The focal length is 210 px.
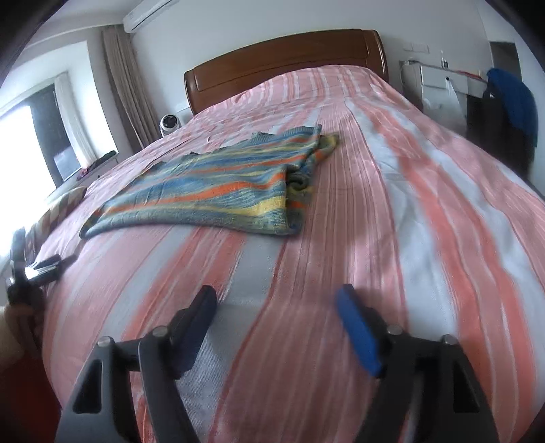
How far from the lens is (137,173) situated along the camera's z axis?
1.633ft

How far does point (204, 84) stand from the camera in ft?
5.312

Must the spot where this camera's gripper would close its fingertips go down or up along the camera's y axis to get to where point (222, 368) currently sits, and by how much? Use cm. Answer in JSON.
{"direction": "down", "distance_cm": 2.8}

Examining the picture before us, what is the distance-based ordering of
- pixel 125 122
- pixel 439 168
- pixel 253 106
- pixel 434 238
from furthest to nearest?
pixel 125 122, pixel 253 106, pixel 439 168, pixel 434 238

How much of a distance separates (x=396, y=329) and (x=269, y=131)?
46.1 centimetres

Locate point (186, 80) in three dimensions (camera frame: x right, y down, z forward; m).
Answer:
(-0.906, -1.564, 1.631)

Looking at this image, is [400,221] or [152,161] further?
[152,161]

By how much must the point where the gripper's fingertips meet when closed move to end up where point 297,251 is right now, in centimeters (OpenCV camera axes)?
(1.4, -2.4, 0.3)

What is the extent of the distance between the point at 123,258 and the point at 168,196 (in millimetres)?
92

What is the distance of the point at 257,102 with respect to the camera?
4.213 feet

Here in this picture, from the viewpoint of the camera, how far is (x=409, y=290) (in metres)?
0.090

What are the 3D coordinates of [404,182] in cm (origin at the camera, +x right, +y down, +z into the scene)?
(11.6, -4.4, 15.8)

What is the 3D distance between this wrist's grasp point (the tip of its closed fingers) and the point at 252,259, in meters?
0.025

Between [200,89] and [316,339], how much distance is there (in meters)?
2.280

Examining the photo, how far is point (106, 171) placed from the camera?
1.682 metres

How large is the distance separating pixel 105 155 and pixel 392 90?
9.236 ft

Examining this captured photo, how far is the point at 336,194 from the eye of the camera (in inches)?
6.67

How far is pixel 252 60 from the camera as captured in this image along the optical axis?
137.9cm

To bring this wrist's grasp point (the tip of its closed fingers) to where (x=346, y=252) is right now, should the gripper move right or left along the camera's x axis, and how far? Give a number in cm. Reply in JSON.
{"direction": "right", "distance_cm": 4.3}

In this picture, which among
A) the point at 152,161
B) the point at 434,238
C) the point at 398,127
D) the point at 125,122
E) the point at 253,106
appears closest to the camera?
the point at 434,238

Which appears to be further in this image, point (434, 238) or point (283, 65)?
point (283, 65)

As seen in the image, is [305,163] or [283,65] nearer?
[305,163]

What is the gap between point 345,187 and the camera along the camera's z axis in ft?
0.575

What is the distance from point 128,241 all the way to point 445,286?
27.6 centimetres

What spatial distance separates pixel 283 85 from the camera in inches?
46.97

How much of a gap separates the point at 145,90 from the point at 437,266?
2.976 metres

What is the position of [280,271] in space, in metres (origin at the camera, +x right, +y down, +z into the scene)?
(0.004, 0.023, 0.123)
